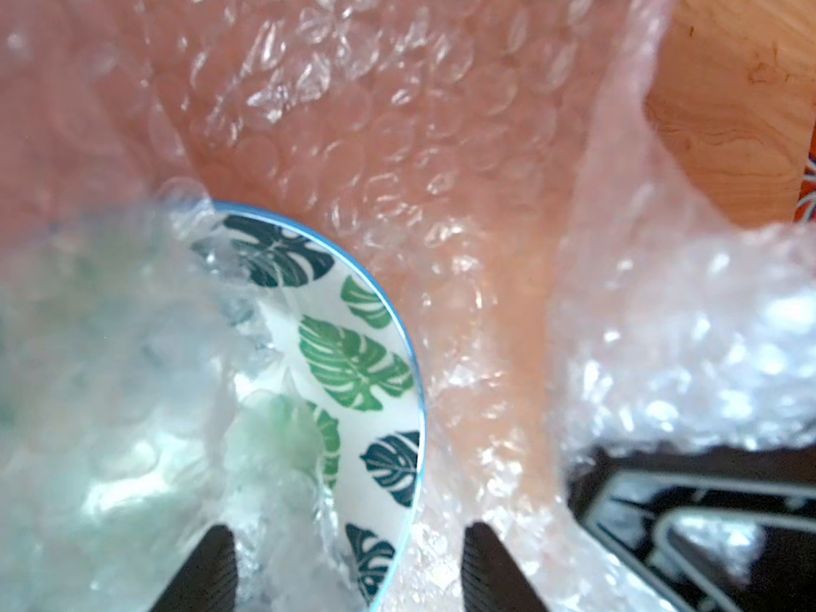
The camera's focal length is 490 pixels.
Operator: how far ahead along the gripper direction is the bowl at x=363, y=364
Roughly is fine. Don't use digits.
Robot: Seven centimetres
